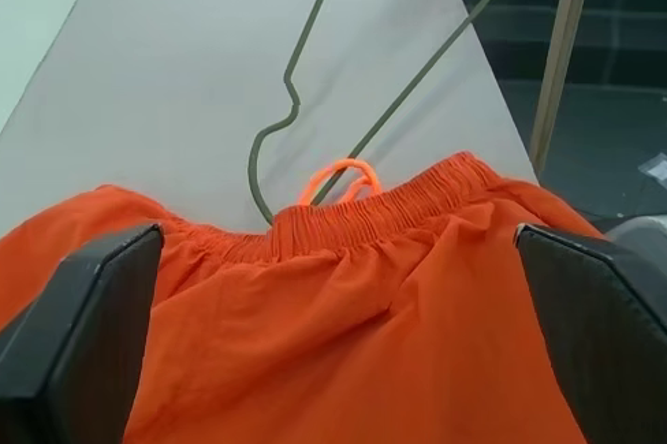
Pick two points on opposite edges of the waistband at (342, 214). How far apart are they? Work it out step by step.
Physical span ≈ 15.7 cm
Opposite edges: (206, 247), (500, 177)
Span in the image = √((500 - 206)² + (247 - 177)²) = 302 px
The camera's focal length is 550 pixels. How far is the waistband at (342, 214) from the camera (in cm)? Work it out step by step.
Depth = focal length · physical span / span in the image = 550 · 15.7 / 302 = 28.6 cm
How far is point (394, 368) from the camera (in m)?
0.235
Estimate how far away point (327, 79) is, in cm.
40.9
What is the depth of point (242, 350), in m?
0.245
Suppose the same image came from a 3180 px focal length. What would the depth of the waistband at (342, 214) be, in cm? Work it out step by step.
Depth = focal length · physical span / span in the image = 3180 · 15.7 / 302 = 165.3 cm
